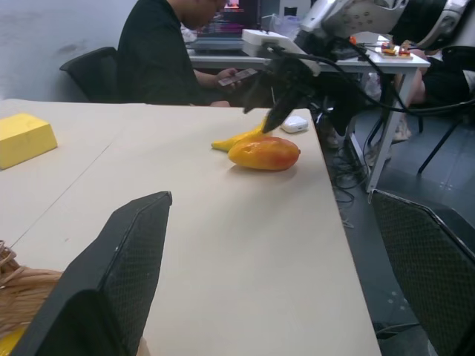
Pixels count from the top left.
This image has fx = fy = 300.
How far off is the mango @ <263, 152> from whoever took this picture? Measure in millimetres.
approx. 439 mm
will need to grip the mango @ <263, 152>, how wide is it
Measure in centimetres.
approx. 5.0 cm
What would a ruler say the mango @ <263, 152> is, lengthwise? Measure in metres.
approx. 0.105 m
